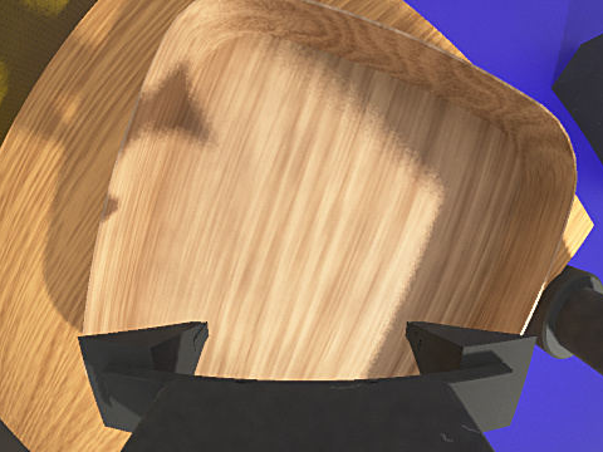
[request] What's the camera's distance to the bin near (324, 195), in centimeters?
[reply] 24.9 cm.
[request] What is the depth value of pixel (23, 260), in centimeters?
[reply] 27.2 cm.
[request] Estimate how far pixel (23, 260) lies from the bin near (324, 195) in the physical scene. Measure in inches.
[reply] 12.7 in.
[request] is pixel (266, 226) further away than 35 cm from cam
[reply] No.
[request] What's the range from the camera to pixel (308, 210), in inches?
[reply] 9.9 in.
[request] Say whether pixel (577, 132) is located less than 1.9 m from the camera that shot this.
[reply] Yes.
